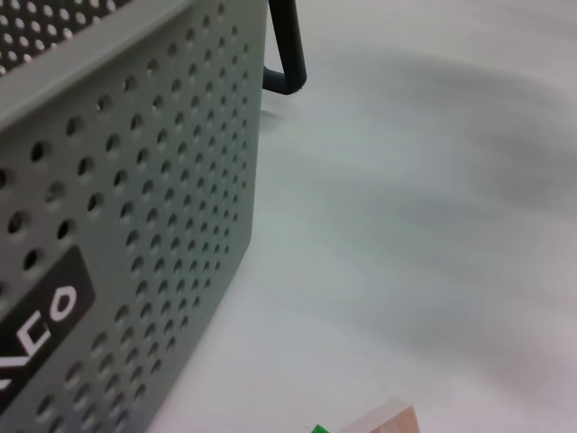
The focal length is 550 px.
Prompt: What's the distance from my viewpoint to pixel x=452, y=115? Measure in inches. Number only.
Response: 15.8

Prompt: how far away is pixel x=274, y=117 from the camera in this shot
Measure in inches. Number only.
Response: 15.3

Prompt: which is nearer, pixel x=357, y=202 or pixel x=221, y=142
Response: pixel x=221, y=142

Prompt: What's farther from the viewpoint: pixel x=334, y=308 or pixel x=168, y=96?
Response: pixel x=334, y=308

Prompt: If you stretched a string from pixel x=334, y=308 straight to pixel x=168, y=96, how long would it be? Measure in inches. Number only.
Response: 5.8

